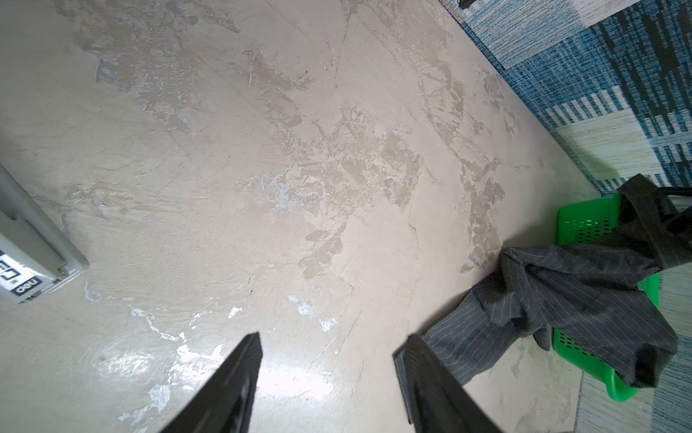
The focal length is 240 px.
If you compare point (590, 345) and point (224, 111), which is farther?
point (590, 345)

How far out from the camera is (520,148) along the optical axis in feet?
1.532

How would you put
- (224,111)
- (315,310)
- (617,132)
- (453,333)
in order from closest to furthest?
1. (224,111)
2. (315,310)
3. (453,333)
4. (617,132)

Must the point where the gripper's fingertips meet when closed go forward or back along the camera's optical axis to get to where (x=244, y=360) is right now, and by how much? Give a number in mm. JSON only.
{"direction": "back", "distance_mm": 17}

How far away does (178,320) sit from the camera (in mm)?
214

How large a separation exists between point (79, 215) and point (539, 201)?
2.287 feet

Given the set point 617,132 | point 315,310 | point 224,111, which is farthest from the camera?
point 617,132

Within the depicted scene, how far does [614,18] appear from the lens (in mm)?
346

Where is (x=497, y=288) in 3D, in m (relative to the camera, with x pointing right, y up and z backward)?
(0.278, -0.123, -0.404)

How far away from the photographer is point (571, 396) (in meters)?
0.568

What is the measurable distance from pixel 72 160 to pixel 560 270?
65.5 cm

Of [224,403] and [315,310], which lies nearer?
[224,403]

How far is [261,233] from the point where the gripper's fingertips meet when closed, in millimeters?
170

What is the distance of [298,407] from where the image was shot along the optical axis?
0.863 feet

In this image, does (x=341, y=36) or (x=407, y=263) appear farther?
(x=407, y=263)

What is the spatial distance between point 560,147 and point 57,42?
80.8cm

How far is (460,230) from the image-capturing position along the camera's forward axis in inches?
15.22

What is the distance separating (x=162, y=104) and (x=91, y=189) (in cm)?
8.4

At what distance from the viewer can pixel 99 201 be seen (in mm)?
190

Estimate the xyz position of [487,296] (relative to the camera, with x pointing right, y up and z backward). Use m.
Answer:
(0.247, -0.129, -0.384)

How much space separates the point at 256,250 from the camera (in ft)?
0.799

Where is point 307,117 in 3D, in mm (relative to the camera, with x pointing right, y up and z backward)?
(-27, 95, -269)

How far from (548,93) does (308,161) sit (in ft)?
1.736

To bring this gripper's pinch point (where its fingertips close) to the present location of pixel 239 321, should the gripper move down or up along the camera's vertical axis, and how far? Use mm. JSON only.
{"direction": "down", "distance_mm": 51}

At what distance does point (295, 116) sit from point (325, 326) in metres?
0.222

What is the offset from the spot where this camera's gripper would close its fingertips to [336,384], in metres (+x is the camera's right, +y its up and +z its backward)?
(0.006, -0.142, -0.190)

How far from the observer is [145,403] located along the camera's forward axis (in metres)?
0.203
